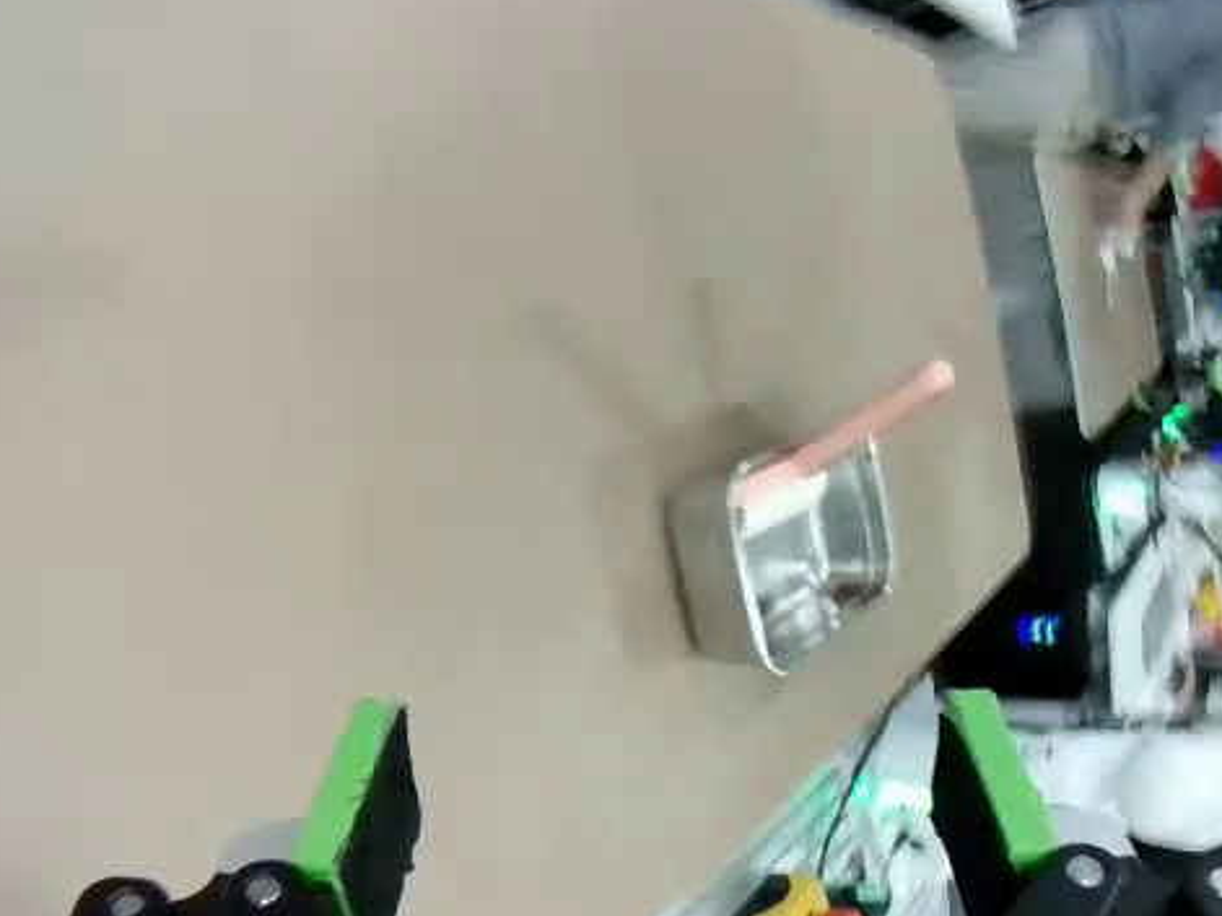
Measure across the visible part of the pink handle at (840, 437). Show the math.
Actual size ≈ 14.0 cm
Edge pixels: (735, 502), (952, 369)
Size in pixels = √((952 - 735)² + (502 - 369)²) = 255 px
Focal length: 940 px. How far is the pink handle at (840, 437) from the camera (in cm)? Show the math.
Distance = focal length · actual size / size in pixels = 940 · 14.0 / 255 = 51.6 cm
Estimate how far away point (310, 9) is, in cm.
38.3
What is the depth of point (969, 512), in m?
0.914
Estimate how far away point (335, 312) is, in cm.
38.8
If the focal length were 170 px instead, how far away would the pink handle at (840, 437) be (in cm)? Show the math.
Distance = focal length · actual size / size in pixels = 170 · 14.0 / 255 = 9.3 cm
